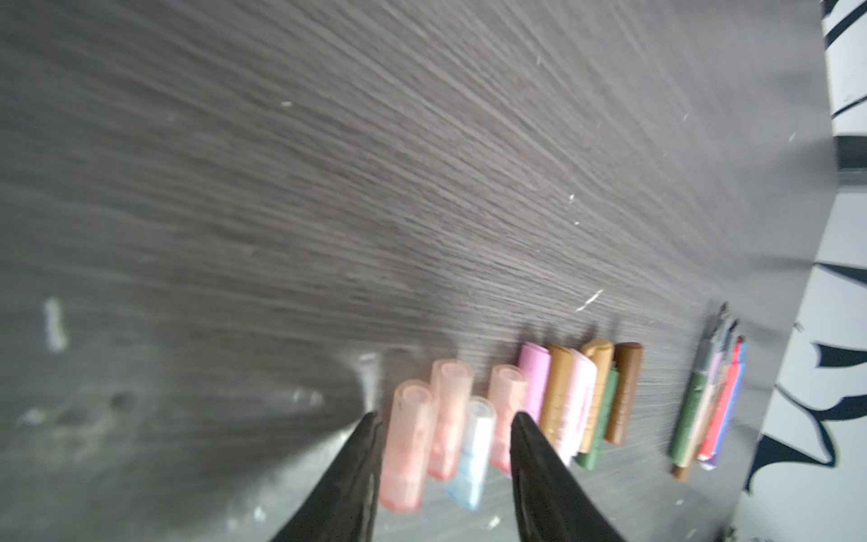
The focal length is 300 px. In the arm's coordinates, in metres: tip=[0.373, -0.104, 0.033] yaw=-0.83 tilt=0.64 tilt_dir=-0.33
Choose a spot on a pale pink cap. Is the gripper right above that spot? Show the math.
Pale pink cap: at (413, 409)
Going straight down, the gripper lands at: (428, 419)
Offset right in the image ≈ -0.004 m
Offset up in the image ≈ 0.004 m
Image right, in the arm's axes = (cos(yaw), sin(yaw)) = (cos(-0.83), sin(-0.83)) = (0.675, -0.738)
Image up, in the arm's axes = (-sin(yaw), cos(yaw)) = (0.738, 0.675)
Move = offset right × image right + offset up × image up = -0.004 × (0.675, -0.738) + 0.004 × (0.738, 0.675) = (0.000, 0.006) m
Target = tip + move = (0.373, -0.104) + (0.000, 0.006) = (0.373, -0.098) m
Distance to move = √(0.000² + 0.006²) = 0.006 m
Lined up (within 0.02 m)? 0.006 < 0.02, so yes
